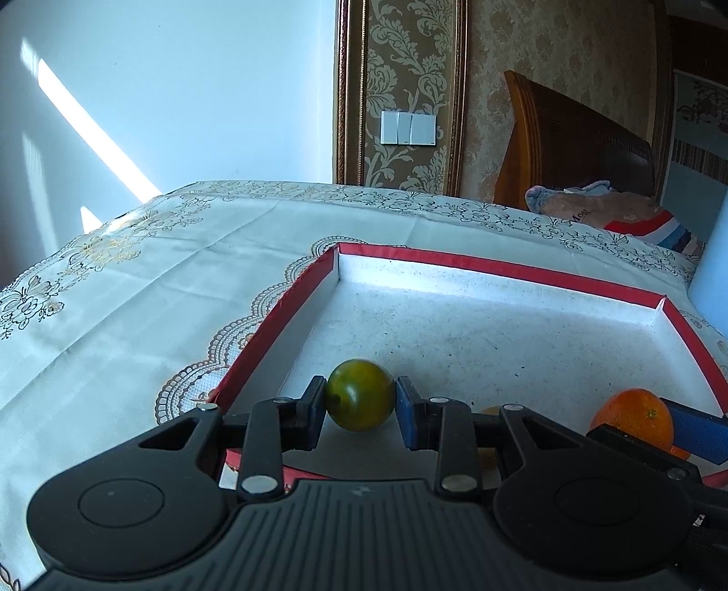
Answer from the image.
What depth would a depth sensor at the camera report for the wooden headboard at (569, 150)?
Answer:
107.5 centimeters.
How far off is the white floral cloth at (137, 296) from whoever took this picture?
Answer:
Looks like 26.4 centimeters.
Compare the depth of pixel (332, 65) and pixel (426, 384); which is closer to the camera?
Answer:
I'd say pixel (426, 384).
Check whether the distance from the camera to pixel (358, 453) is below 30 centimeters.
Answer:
Yes.
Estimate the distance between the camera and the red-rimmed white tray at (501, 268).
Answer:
It's roughly 25.7 centimeters from the lens.
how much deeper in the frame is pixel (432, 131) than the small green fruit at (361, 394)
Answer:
Pixel (432, 131) is 72.3 centimeters farther back.
